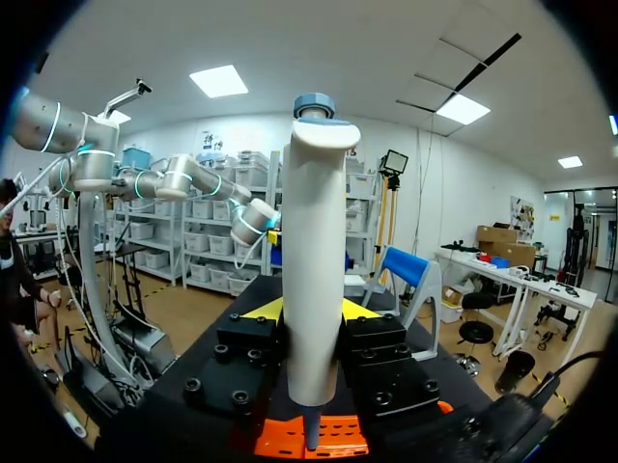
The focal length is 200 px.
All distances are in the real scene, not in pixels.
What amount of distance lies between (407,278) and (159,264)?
3.271 metres

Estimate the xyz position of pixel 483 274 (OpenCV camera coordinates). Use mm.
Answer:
(1687, 485, 1453)

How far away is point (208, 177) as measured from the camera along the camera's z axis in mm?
796

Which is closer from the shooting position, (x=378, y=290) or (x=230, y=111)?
(x=378, y=290)

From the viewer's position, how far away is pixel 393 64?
1.380 meters

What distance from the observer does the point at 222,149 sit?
2.718 m

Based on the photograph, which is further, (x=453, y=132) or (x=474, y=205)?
(x=474, y=205)

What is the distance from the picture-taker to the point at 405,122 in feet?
8.513

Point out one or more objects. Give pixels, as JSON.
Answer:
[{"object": "basket", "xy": [334, 435]}, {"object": "pipette", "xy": [314, 280]}]

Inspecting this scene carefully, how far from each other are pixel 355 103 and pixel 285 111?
105.0cm

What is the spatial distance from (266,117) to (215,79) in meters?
1.076

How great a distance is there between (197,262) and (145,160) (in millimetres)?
2180

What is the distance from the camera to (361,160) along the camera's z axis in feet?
8.817

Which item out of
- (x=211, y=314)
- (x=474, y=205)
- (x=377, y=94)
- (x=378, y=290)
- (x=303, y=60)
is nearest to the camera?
(x=378, y=290)

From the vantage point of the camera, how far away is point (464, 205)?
268.4 centimetres

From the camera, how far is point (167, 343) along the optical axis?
87.7 cm

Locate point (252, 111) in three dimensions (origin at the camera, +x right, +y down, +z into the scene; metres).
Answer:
(-0.929, -1.748, 2.667)

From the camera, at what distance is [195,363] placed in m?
0.331
